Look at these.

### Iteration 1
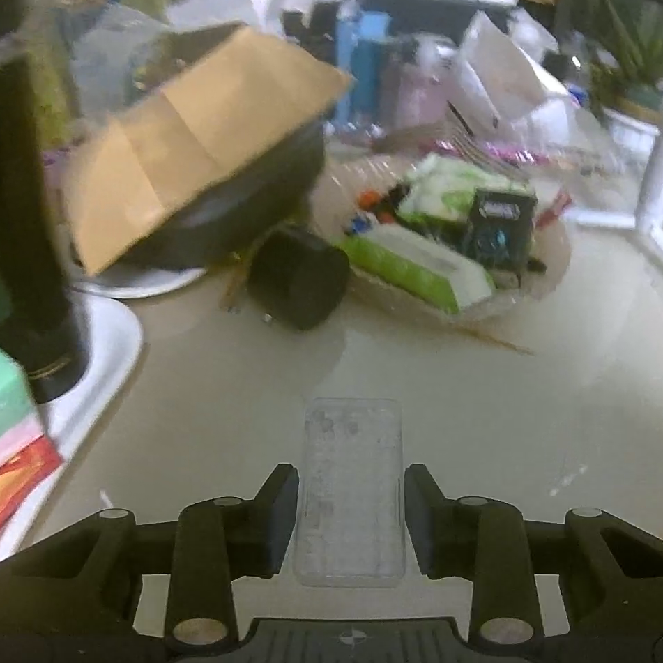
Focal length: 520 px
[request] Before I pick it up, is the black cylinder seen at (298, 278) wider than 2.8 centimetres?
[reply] Yes
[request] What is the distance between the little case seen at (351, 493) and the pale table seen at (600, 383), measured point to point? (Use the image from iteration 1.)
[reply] 23.8 centimetres

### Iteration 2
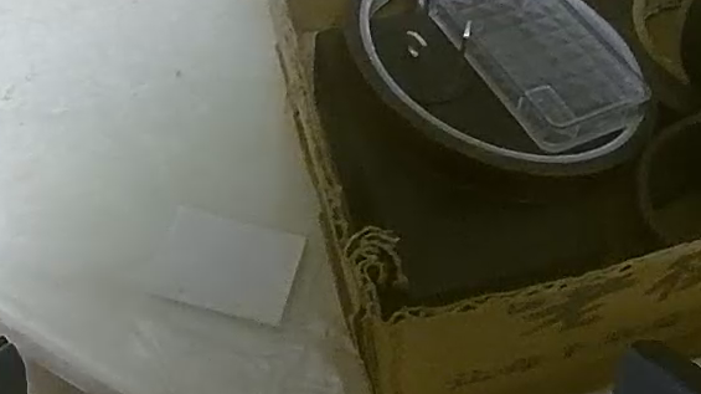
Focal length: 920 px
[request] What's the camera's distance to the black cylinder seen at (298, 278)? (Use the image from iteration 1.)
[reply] 30.4 centimetres
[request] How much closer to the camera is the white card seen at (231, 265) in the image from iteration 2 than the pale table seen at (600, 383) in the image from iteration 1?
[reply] 6.5 centimetres
